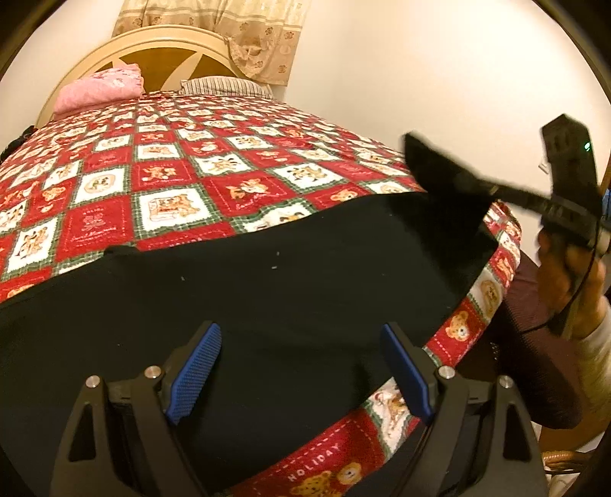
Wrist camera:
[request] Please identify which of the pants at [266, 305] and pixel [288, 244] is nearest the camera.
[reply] the pants at [266, 305]
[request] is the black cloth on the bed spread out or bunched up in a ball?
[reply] spread out
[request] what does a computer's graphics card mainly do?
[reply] it renders the images and video that get shown on the screen.
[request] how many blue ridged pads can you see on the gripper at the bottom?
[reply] there are two blue ridged pads.
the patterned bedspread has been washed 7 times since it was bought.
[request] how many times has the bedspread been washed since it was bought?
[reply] 7 times
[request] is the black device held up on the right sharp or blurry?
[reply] blurry, looks like motion blur
